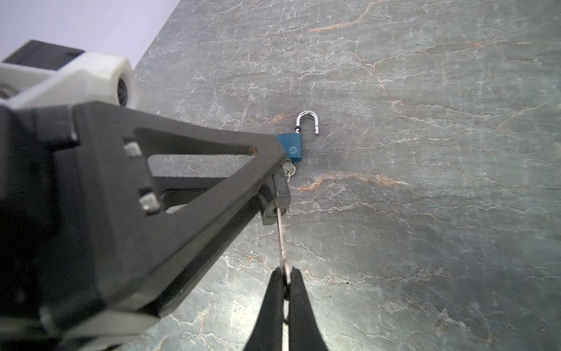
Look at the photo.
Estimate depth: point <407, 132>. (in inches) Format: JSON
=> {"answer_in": 9.4}
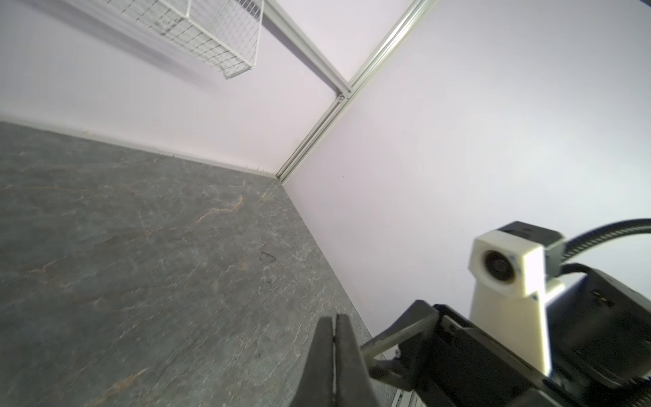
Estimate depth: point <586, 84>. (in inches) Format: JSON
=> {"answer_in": 20.3}
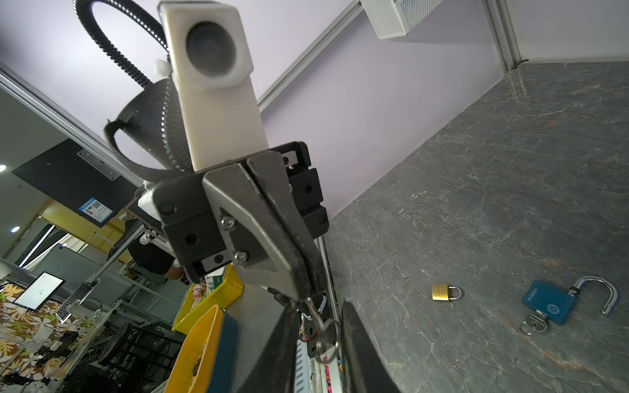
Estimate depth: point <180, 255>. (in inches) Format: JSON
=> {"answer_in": 5.1}
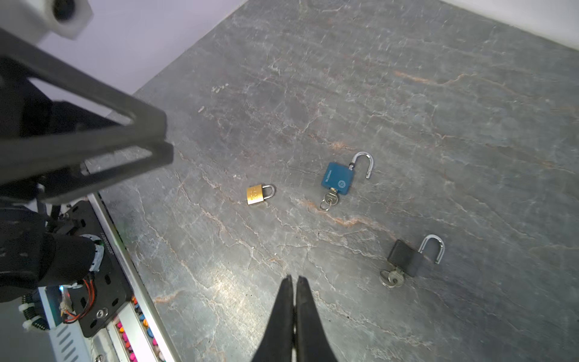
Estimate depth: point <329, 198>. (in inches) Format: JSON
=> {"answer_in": 11.4}
